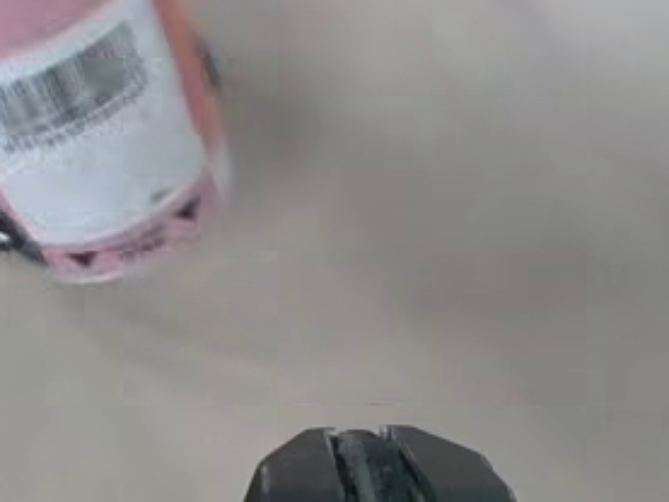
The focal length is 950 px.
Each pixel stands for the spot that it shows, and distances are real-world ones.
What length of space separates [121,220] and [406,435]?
111mm

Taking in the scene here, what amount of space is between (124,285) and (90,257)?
0.041m

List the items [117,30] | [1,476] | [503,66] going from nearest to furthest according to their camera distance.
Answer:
[117,30] < [1,476] < [503,66]

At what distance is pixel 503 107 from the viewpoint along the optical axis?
0.248 meters

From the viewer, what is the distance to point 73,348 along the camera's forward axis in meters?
0.219

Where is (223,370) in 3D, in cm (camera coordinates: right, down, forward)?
(-2.5, 2.7, 21.3)

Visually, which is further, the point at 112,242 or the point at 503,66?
the point at 503,66

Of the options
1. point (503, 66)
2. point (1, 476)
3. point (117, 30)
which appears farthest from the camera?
point (503, 66)

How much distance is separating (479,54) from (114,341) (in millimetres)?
122

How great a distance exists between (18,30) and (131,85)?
23 millimetres

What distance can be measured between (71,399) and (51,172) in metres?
0.064

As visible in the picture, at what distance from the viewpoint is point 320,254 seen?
22.7cm

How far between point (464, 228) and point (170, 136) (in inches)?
3.17

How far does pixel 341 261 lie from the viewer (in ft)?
0.741

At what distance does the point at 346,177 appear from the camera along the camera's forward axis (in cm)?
23.9

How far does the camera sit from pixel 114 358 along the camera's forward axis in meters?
0.216

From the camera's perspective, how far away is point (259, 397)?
8.19 inches

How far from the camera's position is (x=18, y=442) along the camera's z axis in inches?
8.11

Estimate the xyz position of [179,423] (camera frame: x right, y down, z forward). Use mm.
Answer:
(-34, 38, 206)

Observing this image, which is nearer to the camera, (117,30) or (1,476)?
(117,30)

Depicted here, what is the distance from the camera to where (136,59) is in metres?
0.165

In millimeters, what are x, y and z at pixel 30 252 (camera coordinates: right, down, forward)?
(-61, 0, 188)

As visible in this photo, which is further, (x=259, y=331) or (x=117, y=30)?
(x=259, y=331)
